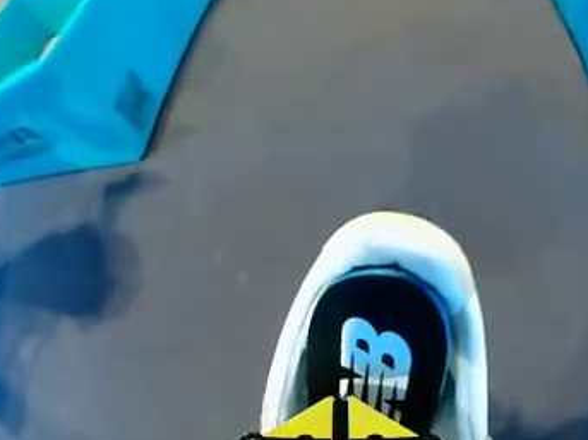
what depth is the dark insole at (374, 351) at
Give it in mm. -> 131 millimetres.
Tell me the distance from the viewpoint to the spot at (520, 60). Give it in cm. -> 25.9 centimetres.
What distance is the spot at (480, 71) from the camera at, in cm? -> 26.3 centimetres.
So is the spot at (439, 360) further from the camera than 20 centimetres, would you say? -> No.
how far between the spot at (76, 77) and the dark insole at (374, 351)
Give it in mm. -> 260 millimetres.
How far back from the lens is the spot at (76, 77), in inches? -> 8.4 inches.
